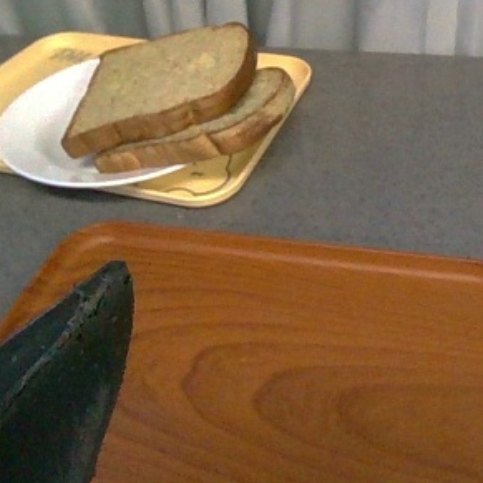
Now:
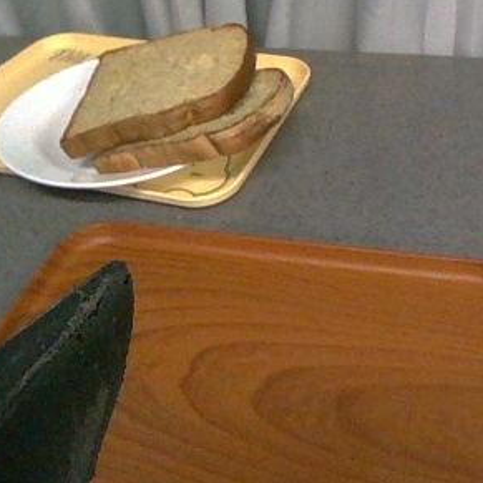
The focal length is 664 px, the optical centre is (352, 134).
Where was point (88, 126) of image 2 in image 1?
[89, 126]
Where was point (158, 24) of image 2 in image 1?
[159, 23]
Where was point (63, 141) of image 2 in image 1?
[64, 141]
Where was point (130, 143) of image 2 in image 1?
[131, 143]
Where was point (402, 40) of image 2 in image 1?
[403, 40]
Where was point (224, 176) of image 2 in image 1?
[225, 176]
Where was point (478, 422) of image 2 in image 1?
[480, 423]
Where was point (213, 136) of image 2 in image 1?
[214, 136]
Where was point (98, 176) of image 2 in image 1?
[99, 176]
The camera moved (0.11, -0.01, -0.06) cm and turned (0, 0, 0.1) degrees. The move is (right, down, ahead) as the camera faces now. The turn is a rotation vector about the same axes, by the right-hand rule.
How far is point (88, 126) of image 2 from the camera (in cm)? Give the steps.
In image 1: (89, 126)
Lens distortion: small
Without the rotation = (89, 126) rotated by (0, 0, -0.1) degrees = (89, 126)
Parallax in x = 89 - 88 = 1 px, too small to triangulate
Estimated depth ≈ 47.6 cm
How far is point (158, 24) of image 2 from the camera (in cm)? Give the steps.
In image 1: (159, 23)
Lens distortion: small
Without the rotation = (159, 23) rotated by (0, 0, -0.1) degrees = (159, 23)
Parallax in x = 159 - 158 = 1 px, too small to triangulate
Estimated depth ≈ 71.5 cm
